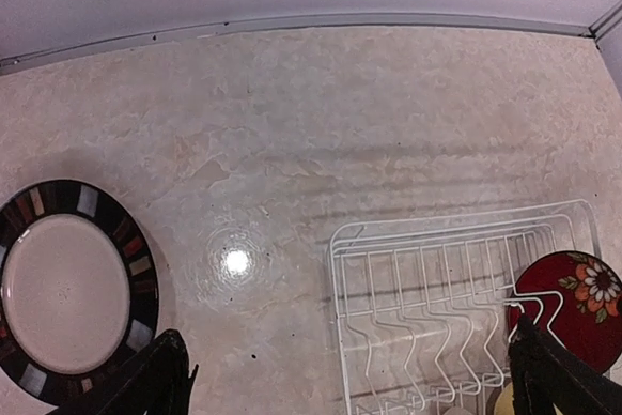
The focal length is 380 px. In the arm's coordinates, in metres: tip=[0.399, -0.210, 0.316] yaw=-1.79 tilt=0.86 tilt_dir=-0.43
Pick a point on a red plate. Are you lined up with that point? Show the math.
Red plate: at (590, 326)
Spot straight below the gripper: (278, 320)
Error right in the picture ≈ 0.310 m
Error up in the picture ≈ -0.033 m
Picture right, in the arm's axes = (cos(yaw), sin(yaw)) = (cos(-1.79), sin(-1.79)) = (-0.217, -0.976)
Picture up, in the arm's axes = (-sin(yaw), cos(yaw)) = (0.976, -0.217)
Move = error right × picture right + error up × picture up = 0.310 × (-0.217, -0.976) + (-0.033) × (0.976, -0.217) = (-0.099, -0.295) m
New position = tip + move = (0.399, -0.210) + (-0.099, -0.295) = (0.300, -0.505) m
Distance to move = √((-0.099)² + (-0.295)²) = 0.311 m
Lined up (within 0.02 m)? 0.311 ≥ 0.02, so no
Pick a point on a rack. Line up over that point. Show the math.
Rack: at (423, 287)
Spot straight below the gripper: (278, 320)
Error right in the picture ≈ 0.163 m
Error up in the picture ≈ 0.034 m
Picture right, in the arm's axes = (cos(yaw), sin(yaw)) = (cos(-1.79), sin(-1.79)) = (-0.217, -0.976)
Picture up, in the arm's axes = (-sin(yaw), cos(yaw)) = (0.976, -0.217)
Move = error right × picture right + error up × picture up = 0.163 × (-0.217, -0.976) + 0.034 × (0.976, -0.217) = (-0.002, -0.166) m
New position = tip + move = (0.399, -0.210) + (-0.002, -0.166) = (0.397, -0.376) m
Distance to move = √((-0.002)² + (-0.166)²) = 0.166 m
Lined up before the move (within 0.02 m)? 0.166 ≥ 0.02, so no
